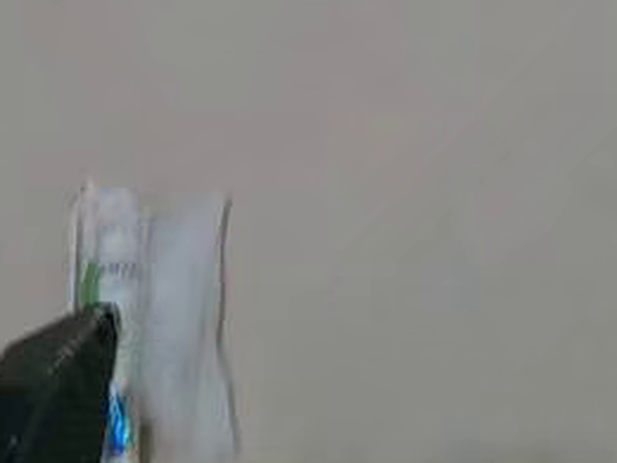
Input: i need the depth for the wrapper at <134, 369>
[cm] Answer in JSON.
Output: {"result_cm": 35.1}
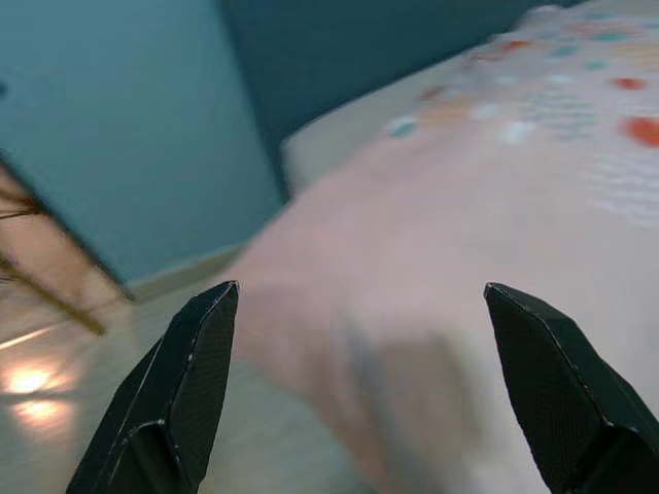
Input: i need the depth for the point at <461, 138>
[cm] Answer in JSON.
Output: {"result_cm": 34.4}
